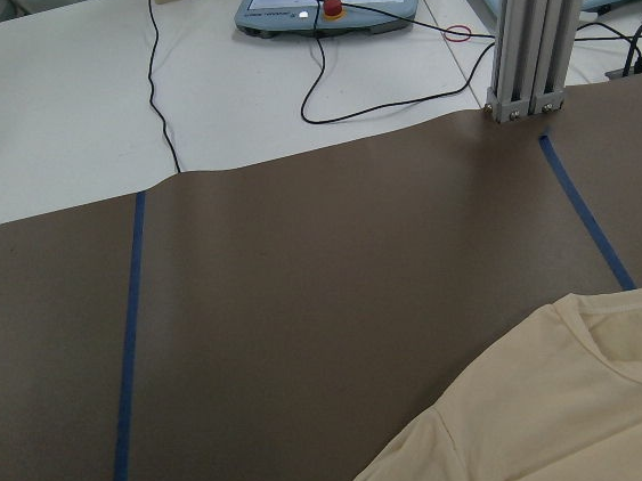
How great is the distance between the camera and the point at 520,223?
1.456 feet

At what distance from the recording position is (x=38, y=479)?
39.0cm

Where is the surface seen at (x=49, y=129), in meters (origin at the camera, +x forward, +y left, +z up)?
(0.831, 0.419, 0.172)

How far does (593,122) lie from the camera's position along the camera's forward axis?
495 millimetres

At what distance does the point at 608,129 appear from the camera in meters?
0.487

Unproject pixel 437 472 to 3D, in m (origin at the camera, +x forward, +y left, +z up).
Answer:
(0.341, -0.076, -0.152)

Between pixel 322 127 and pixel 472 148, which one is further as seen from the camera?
pixel 322 127

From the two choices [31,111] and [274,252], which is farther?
[31,111]

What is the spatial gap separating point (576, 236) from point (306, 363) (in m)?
0.242

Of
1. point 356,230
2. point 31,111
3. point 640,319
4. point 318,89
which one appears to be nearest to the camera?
point 640,319

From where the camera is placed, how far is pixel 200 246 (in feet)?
1.617

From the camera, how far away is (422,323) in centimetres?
40.6

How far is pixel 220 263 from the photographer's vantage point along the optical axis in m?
0.477

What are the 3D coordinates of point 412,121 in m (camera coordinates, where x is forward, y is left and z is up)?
(0.697, -0.121, 0.158)

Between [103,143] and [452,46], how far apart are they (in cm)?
53.2

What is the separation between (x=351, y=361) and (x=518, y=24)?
304 millimetres

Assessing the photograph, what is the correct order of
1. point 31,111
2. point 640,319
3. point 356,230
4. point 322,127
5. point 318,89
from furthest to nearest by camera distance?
1. point 31,111
2. point 318,89
3. point 322,127
4. point 356,230
5. point 640,319

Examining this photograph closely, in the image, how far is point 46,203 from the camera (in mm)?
731

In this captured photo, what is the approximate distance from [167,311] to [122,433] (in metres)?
0.103

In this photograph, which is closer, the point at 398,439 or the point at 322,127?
the point at 398,439

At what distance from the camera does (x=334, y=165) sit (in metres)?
0.524

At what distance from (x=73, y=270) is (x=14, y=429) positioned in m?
0.147

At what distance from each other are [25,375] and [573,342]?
0.434 metres
